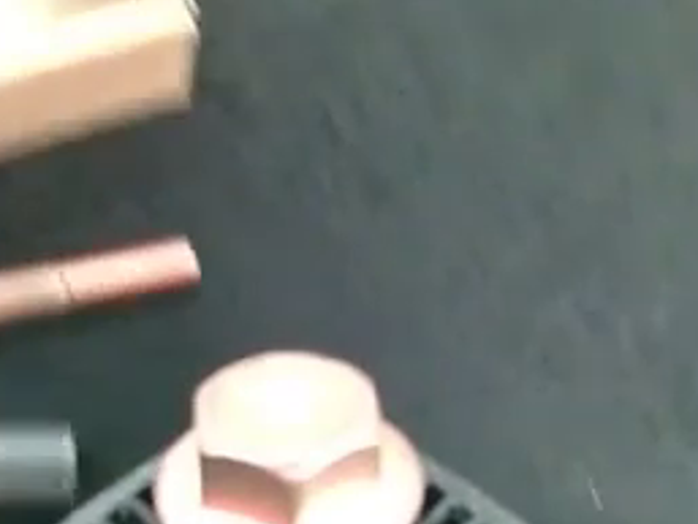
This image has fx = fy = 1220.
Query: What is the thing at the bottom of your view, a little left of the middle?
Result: A pinkish hex-headed bolt, by the look of it
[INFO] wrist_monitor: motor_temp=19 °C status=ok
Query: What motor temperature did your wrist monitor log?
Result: 19 °C
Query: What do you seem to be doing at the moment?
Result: I seem to be handling parts over a dark work surface, though the exact task isn't clear.
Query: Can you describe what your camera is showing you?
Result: I'm looking at a dark, mostly empty surface in a blurry view. A pale pinkish part with a hex-shaped head and a round flange is at the bottom, close to the camera. Along the left edge are a tan block or box, a reddish rod-like object and a grey cylindrical piece.
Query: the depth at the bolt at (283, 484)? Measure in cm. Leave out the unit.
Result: 10.0
